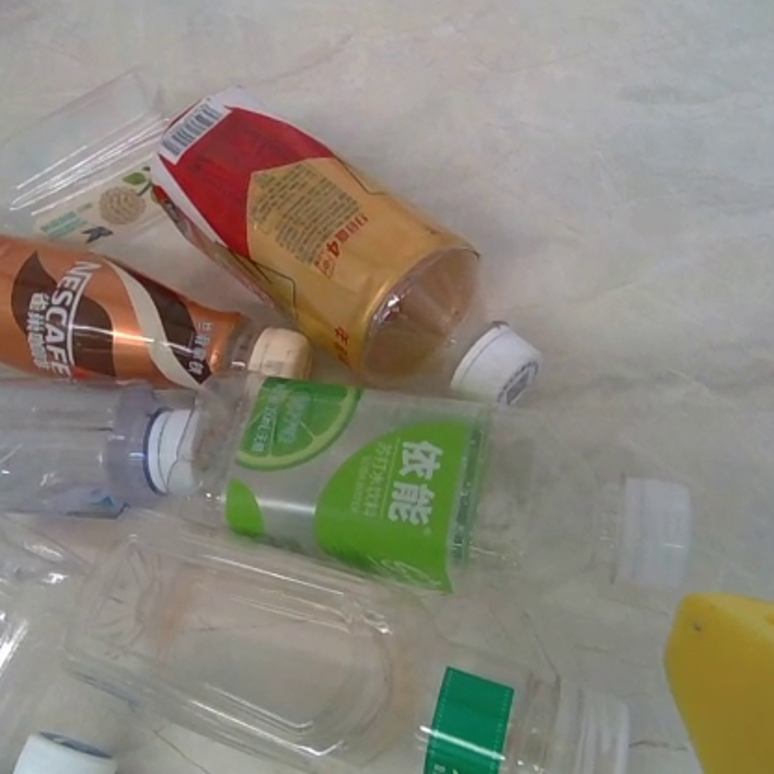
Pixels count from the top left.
To help someone find the brown bottle seen at 58,312, should I tell them to look left of the red-and-gold bottle seen at 299,238 in the image? Return JSON.
Answer: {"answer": "yes"}
If a robot sorting these two by position mixed up its rule and ordered them right-to-left instead of left-to-right, which comes first, the brown bottle seen at 58,312 or the red-and-gold bottle seen at 299,238? Return JSON.
Answer: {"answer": "the red-and-gold bottle"}
Discarding the one that sits higher in the picture, which of the light-green bottle seen at 353,489 or the brown bottle seen at 58,312 is kept? Return JSON.
Answer: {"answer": "the light-green bottle"}
